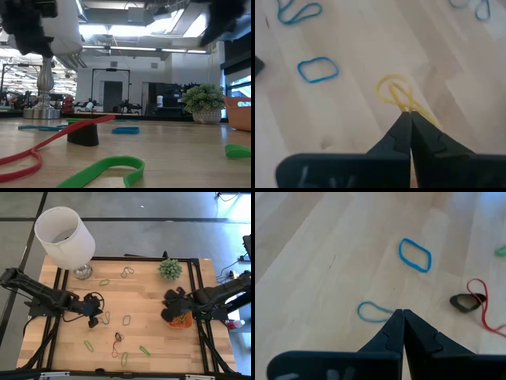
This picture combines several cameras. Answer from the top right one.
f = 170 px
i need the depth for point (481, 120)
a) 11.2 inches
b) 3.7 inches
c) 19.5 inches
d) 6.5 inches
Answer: a
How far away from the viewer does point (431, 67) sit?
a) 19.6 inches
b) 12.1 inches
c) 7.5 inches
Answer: b
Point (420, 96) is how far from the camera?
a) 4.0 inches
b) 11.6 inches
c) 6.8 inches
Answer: b
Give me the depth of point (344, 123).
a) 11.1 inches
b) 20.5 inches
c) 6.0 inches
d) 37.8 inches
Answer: a
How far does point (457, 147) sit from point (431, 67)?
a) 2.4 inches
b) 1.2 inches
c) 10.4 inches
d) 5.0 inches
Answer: c
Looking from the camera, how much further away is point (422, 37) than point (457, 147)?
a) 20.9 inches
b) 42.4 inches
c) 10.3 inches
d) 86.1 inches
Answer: c
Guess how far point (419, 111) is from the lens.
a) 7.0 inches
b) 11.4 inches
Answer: b
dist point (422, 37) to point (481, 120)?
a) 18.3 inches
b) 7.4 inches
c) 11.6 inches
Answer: b
